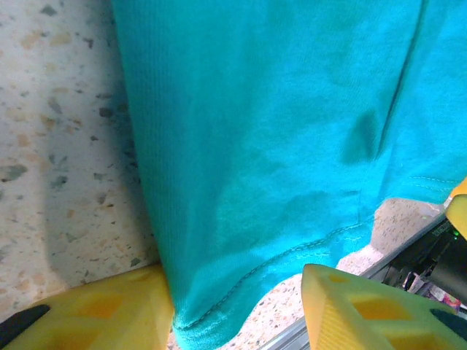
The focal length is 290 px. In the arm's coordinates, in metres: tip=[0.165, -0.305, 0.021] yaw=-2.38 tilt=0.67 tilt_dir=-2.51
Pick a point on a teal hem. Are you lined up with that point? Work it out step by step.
Teal hem: pixel (278, 258)
Spot straight below the gripper: (231, 272)
Error right in the image ≈ 0.022 m
Error up in the image ≈ -0.007 m (as if seen from straight overhead; perspective puts the point's pixel above the landing spot)
Image right, in the arm's axes = (cos(yaw), sin(yaw)) = (cos(-2.38), sin(-2.38)) = (-0.724, -0.690)
Image up, in the arm's axes = (-sin(yaw), cos(yaw)) = (0.690, -0.724)
Move = error right * image right + error up * image up = 0.022 * (-0.724, -0.690) + (-0.007) * (0.690, -0.724) = (-0.021, -0.010) m
Target = tip + move = (0.165, -0.305) + (-0.021, -0.010) = (0.144, -0.315) m
Length of the move = sqrt((-0.021)^2 + (-0.010)^2) = 0.023 m
Lined up (within 0.02 m)? 0.023 >= 0.02, so no
